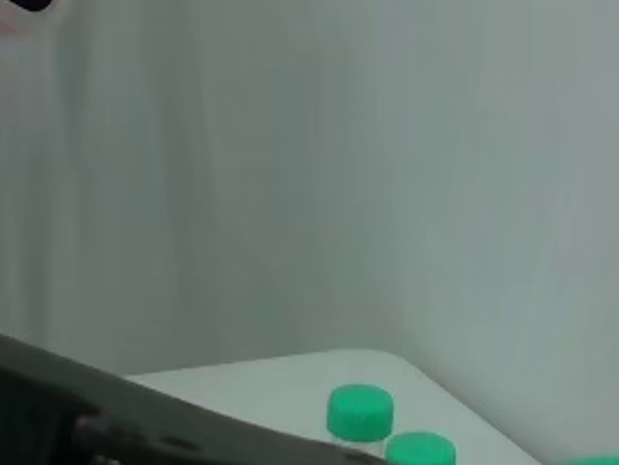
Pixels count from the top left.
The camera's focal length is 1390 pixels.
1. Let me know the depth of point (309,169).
91.3 centimeters
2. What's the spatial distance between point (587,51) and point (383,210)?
20.5 centimeters
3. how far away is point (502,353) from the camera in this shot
75.6 centimeters
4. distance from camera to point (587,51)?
67.2 centimeters
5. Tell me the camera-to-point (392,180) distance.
83.2 centimeters
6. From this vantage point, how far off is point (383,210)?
84.3 centimeters
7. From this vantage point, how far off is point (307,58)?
90.0 centimeters
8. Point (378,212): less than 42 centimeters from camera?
No
